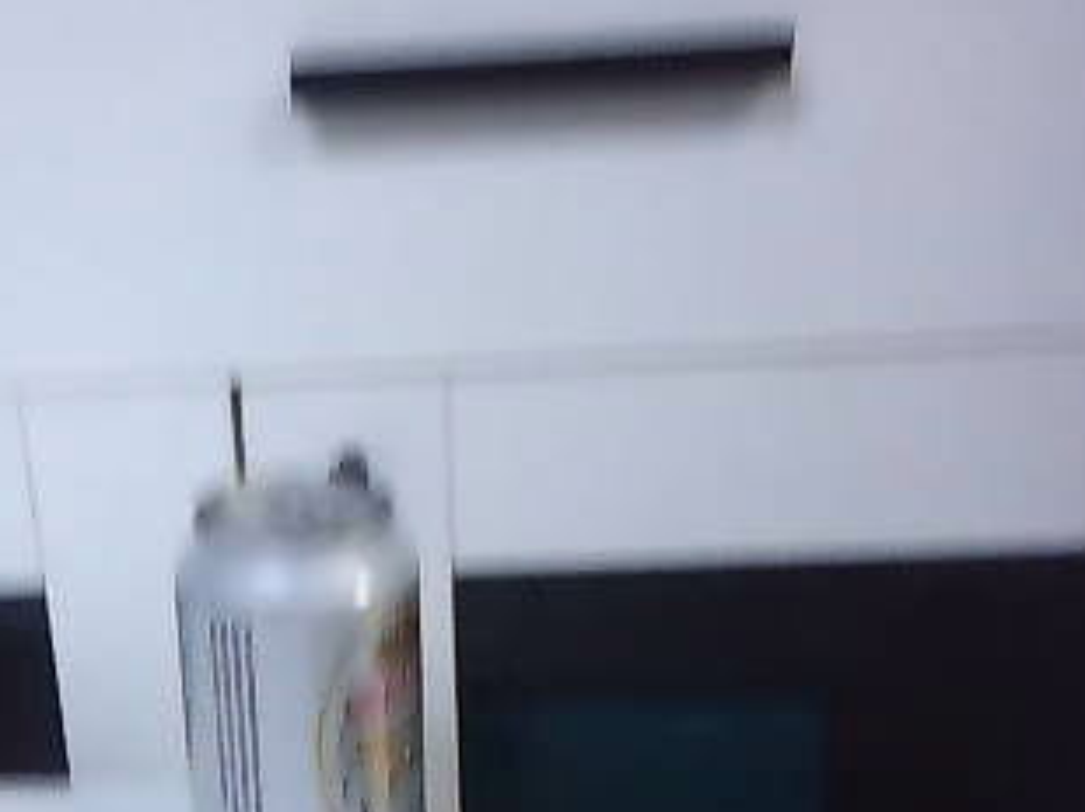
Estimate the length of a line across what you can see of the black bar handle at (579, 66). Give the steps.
True size ≈ 14.6 cm
Opposite edges: (291, 83), (791, 54)
Size in pixels = √((791 - 291)² + (83 - 54)²) = 501 px
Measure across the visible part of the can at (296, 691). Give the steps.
True size ≈ 6.1 cm
Opposite edges: (185, 693), (419, 689)
Size in pixels = √((419 - 185)² + (693 - 689)²) = 234 px
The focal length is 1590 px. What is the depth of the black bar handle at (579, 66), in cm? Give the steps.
Distance from the camera = focal length · true size / size in pixels = 1590 · 14.6 / 501 = 46.3 cm
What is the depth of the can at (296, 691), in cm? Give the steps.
Distance from the camera = focal length · true size / size in pixels = 1590 · 6.1 / 234 = 41.4 cm
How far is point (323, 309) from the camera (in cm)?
51.3
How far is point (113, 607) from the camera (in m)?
0.557
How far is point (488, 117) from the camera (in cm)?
48.8
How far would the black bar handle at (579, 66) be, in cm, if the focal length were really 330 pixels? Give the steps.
Distance from the camera = focal length · true size / size in pixels = 330 · 14.6 / 501 = 9.6 cm
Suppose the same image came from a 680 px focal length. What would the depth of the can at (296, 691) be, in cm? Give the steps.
Distance from the camera = focal length · true size / size in pixels = 680 · 6.1 / 234 = 17.7 cm
